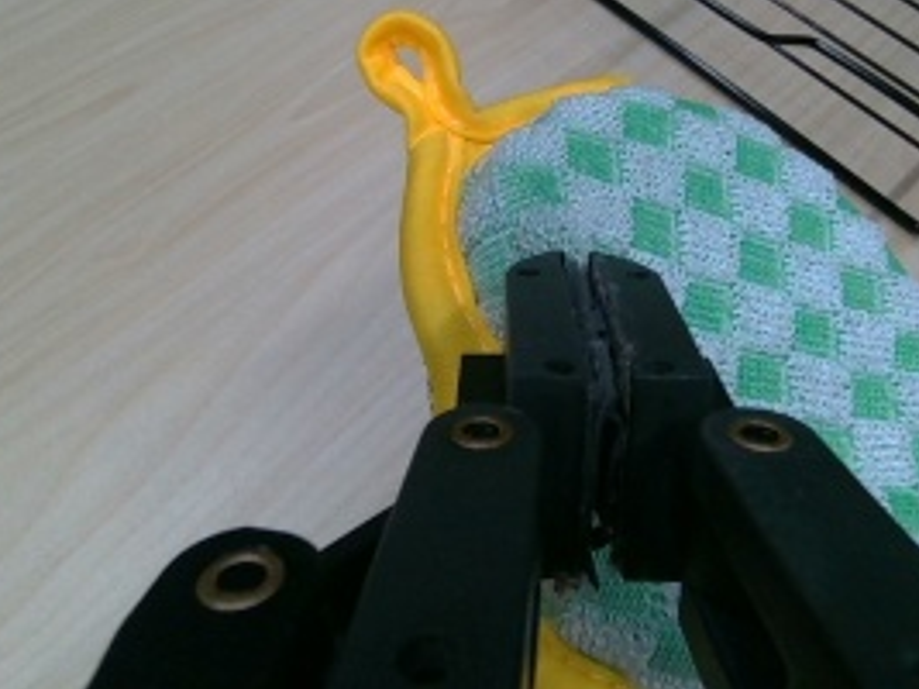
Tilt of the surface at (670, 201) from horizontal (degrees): 17°
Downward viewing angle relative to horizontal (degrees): 67°
